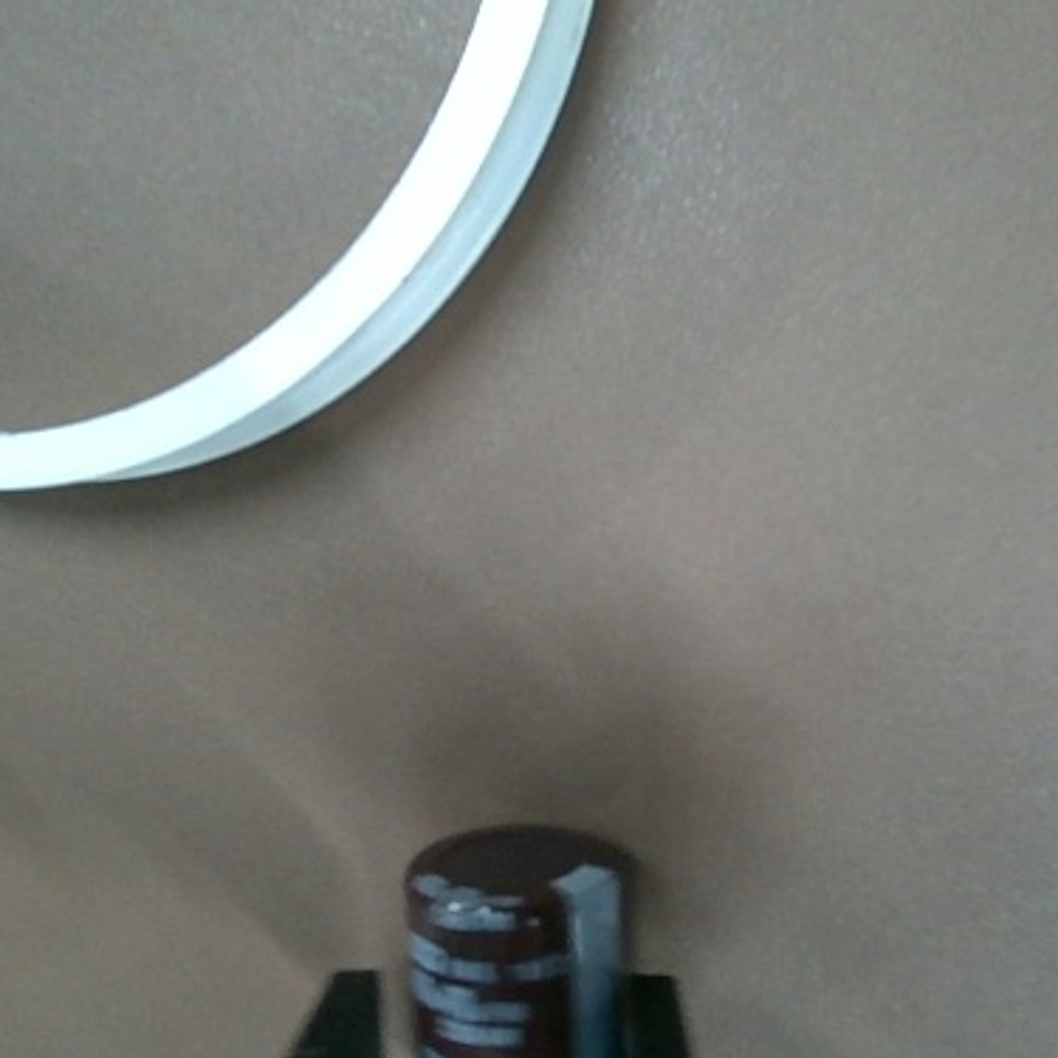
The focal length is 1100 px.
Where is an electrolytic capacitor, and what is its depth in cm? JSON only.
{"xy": [512, 1019], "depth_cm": 14.4}
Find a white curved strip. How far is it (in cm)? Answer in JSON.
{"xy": [215, 402], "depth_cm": 13.6}
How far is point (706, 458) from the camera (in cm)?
15.1
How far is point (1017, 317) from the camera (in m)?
0.141
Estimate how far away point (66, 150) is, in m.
0.155
